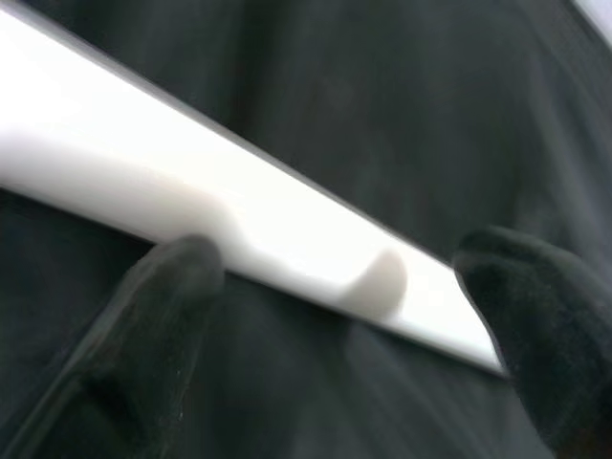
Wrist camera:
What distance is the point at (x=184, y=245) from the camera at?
9 cm, roughly.
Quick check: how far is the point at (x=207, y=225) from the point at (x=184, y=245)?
They're about 1 cm apart.
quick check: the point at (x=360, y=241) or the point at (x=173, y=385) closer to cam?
The point at (x=173, y=385), it seems.
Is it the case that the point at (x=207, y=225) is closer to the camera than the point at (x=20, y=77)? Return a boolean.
false
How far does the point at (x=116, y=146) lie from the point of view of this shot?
It's roughly 9 cm from the lens.
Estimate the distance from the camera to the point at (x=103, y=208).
Roughly 10 cm.
